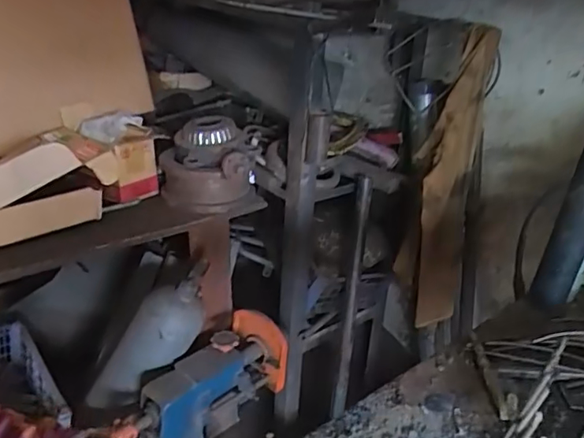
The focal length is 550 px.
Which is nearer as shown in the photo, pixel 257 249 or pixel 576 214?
pixel 576 214

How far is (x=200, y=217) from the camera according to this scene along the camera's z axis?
1227 millimetres

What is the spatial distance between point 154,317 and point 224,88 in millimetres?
891

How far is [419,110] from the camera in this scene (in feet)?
4.14

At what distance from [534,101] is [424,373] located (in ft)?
2.79

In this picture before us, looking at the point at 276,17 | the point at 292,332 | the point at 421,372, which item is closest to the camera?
the point at 421,372

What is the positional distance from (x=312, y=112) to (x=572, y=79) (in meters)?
0.56

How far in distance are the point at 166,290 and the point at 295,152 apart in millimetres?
439

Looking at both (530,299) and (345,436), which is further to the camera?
(530,299)

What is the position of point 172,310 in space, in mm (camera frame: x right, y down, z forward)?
(-274, 212, 1271)

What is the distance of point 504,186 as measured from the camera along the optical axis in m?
1.38

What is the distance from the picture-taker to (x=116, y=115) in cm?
131.3

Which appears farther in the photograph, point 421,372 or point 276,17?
point 276,17

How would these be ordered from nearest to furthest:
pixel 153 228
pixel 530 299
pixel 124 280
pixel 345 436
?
pixel 345 436
pixel 530 299
pixel 153 228
pixel 124 280

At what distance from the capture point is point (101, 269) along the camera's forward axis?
1.64 m

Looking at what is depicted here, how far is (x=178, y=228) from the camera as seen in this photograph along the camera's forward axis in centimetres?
118.8

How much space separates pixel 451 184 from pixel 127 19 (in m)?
0.83

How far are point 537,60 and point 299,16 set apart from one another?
53.4 centimetres

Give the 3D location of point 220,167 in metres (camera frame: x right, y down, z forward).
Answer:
(-0.159, -0.115, 1.219)

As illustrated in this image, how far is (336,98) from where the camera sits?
5.924ft

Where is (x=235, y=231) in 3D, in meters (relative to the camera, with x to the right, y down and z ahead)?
(-0.172, 0.040, 1.669)

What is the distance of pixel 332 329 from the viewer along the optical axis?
1576mm

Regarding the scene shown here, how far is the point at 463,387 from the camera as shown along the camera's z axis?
608 millimetres
